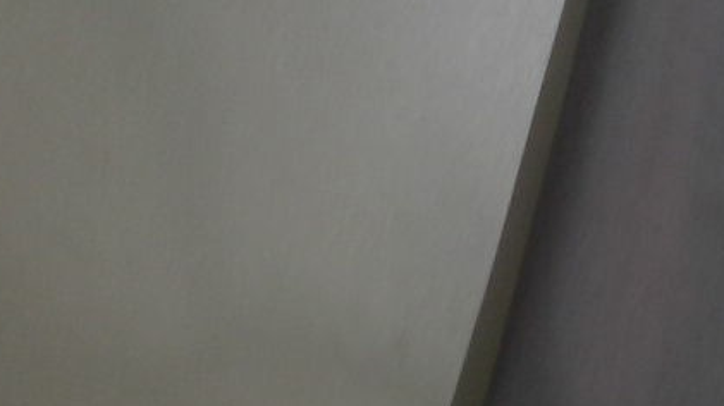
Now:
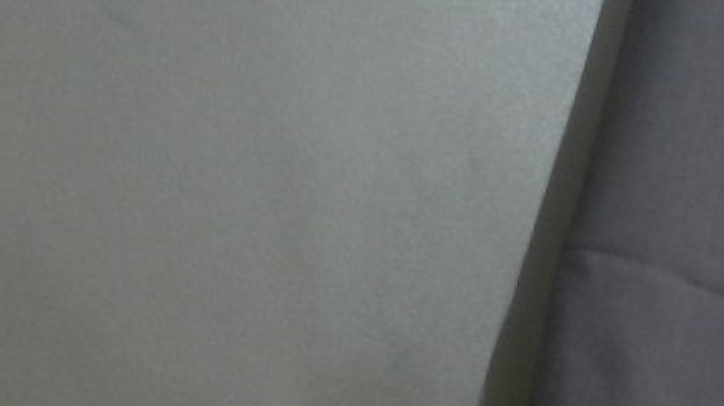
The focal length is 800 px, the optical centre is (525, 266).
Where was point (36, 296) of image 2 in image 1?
[35, 405]
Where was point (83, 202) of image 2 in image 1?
[79, 313]
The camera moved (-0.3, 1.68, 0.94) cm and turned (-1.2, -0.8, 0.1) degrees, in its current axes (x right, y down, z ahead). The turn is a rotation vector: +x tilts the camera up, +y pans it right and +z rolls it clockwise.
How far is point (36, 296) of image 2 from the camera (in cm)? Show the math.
In image 1: (35, 405)
Lens distortion: small
With the camera's turn undone = (35, 405) rotated by (1.2, 0.8, -0.1) degrees = (52, 388)
Disparity in y = 388 - 296 = 92 px
Pixels from centre = 388 - 266 = 122 px
Depth = (focal length × move down - pixels from centre × move ahead) / disparity = (800 × 1.68 - 122 × 0.94) / 92 = (1344 - 114.68) / 92 = 1229.32 / 92 = 13.4 cm
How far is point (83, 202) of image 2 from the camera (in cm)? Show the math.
In image 1: (79, 313)
Lens distortion: small
With the camera's turn undone = (79, 313) rotated by (1.2, 0.8, -0.1) degrees = (94, 297)
Disparity in y = 297 - 202 = 95 px
Pixels from centre = 297 - 266 = 31 px
Depth = (focal length × move down - pixels from centre × move ahead) / disparity = (800 × 1.68 - 31 × 0.94) / 95 = (1344 - 29.14) / 95 = 1314.86 / 95 = 13.8 cm
